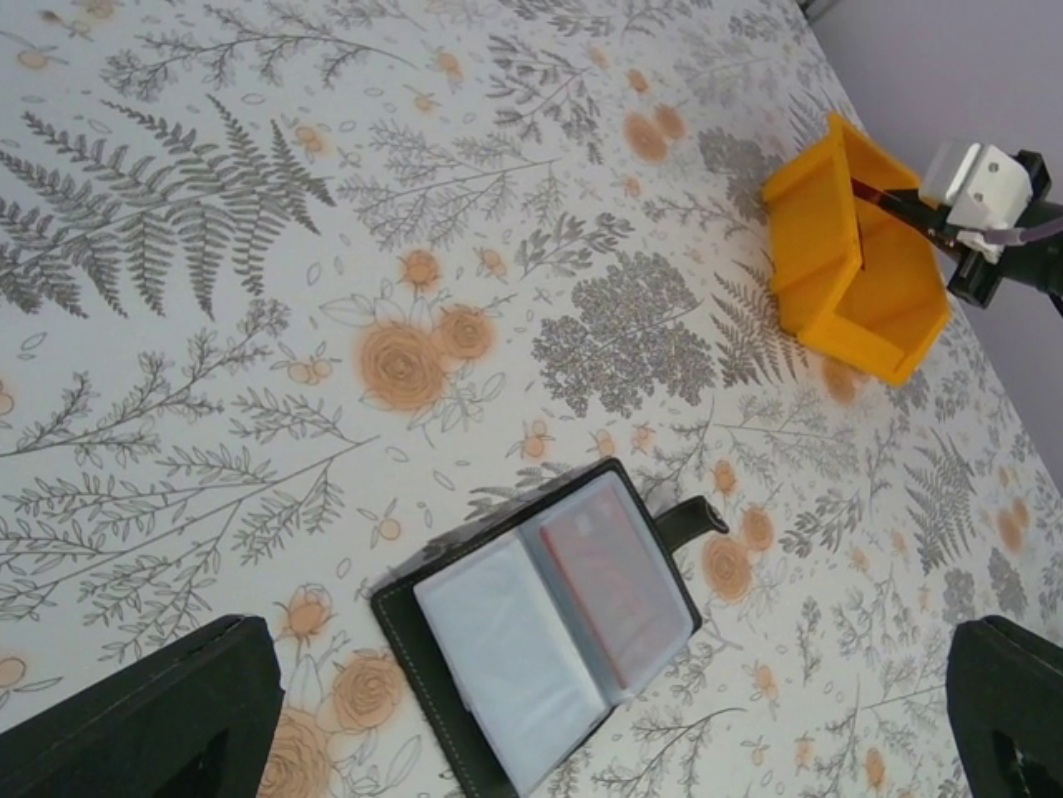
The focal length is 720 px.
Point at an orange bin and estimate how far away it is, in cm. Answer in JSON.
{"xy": [884, 281], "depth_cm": 59.9}
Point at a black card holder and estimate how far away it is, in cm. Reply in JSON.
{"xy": [693, 519], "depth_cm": 39.4}
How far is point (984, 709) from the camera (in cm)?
8.6
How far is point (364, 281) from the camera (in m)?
0.343
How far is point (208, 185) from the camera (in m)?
0.311
